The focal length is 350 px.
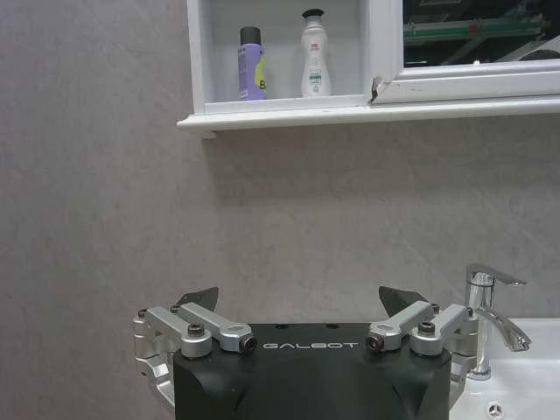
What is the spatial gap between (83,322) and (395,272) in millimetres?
640

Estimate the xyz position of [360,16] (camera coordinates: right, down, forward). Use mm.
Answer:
(139, -355, 606)

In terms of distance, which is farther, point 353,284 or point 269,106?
point 353,284

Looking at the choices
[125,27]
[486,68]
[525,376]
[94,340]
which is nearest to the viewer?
[486,68]

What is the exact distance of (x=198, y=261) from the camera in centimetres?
67.8

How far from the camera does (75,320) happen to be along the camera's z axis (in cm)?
71.3

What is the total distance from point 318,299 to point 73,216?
517 millimetres

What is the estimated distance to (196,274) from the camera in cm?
68.1

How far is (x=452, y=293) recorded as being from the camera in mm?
644

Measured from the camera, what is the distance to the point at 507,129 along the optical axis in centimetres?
60.6

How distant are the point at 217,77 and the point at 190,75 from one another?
4.9 centimetres

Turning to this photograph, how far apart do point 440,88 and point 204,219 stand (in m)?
0.461

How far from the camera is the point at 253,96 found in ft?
1.817

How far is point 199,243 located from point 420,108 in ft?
1.494

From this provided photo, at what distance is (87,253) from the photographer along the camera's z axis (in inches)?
27.37

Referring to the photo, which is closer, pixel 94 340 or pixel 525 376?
pixel 525 376

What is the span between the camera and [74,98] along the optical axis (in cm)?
66.4

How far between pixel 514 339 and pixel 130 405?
728mm

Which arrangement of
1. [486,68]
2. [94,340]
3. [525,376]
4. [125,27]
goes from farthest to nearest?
[94,340]
[125,27]
[525,376]
[486,68]

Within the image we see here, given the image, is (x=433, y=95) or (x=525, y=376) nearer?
(x=433, y=95)

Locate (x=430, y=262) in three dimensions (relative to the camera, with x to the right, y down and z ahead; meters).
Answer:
(0.275, 0.088, 0.638)

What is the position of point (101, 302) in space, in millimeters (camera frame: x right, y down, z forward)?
(-373, 179, 704)

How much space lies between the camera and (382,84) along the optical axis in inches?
20.25
